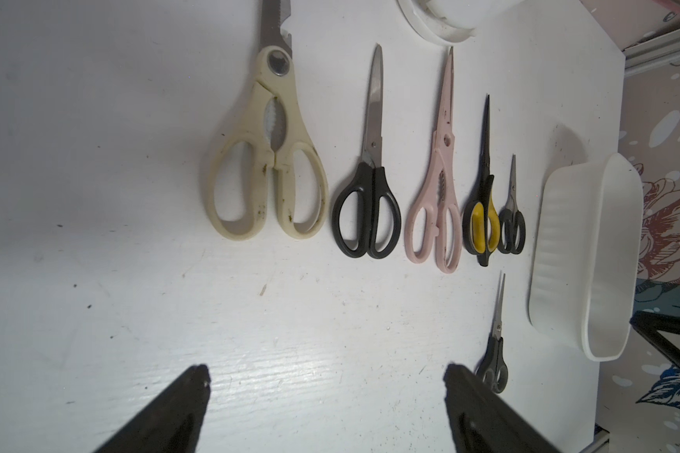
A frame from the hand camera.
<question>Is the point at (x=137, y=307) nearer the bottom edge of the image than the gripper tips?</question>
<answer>No.</answer>
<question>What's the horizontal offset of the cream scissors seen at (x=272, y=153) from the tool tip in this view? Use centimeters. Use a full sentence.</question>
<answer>The arm's lateral step to align the jaws with the cream scissors seen at (x=272, y=153) is 3.7 centimeters to the left.</answer>
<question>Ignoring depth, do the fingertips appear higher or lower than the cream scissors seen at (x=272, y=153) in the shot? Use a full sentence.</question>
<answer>In the shot, the fingertips appear lower than the cream scissors seen at (x=272, y=153).</answer>
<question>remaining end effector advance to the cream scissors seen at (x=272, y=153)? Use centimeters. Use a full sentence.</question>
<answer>Looking down the gripper's axis, the fingertips are behind the cream scissors seen at (x=272, y=153) by 11.2 centimeters.</answer>
